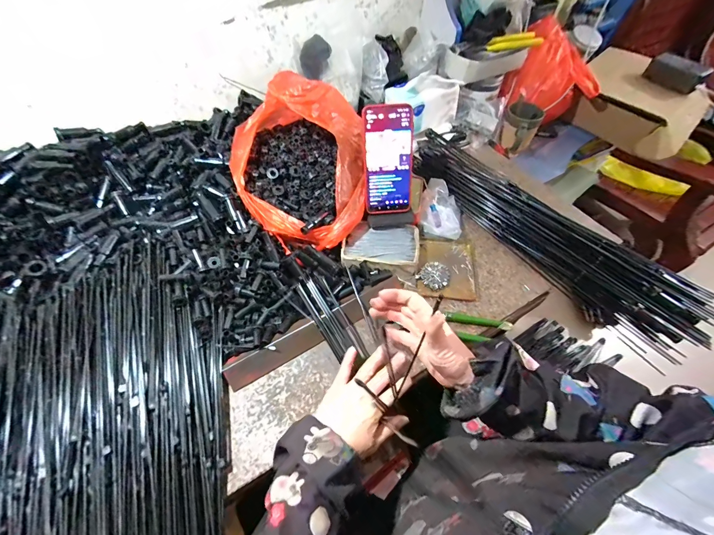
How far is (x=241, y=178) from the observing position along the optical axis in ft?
1.58

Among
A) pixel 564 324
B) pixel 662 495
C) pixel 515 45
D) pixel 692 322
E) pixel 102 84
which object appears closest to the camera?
pixel 662 495

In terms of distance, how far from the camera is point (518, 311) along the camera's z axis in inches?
19.69

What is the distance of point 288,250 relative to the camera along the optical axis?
49.9 centimetres

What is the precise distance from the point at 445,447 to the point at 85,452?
441mm

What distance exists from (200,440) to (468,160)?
2.245ft

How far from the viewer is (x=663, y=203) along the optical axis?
44.15 inches

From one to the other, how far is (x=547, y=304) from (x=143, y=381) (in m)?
1.38

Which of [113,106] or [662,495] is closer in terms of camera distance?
[662,495]

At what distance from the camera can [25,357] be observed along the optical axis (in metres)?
0.39

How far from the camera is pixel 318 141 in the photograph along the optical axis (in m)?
0.56

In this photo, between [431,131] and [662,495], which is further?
[431,131]

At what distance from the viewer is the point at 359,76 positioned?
2.163ft

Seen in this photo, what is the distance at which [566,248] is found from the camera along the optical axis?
0.52 meters

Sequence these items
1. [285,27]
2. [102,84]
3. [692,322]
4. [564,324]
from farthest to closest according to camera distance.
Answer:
[564,324]
[285,27]
[102,84]
[692,322]

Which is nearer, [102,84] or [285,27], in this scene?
[102,84]

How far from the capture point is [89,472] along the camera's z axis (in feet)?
1.09

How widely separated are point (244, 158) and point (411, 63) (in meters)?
0.48

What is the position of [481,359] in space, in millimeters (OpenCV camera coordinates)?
(125, 93, 309)

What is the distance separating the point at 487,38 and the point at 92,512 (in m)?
1.05

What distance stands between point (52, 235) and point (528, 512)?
0.74 m

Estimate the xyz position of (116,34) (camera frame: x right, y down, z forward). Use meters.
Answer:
(-0.414, -0.401, 0.526)

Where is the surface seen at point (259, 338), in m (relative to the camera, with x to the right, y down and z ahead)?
(-0.136, 0.099, 0.429)
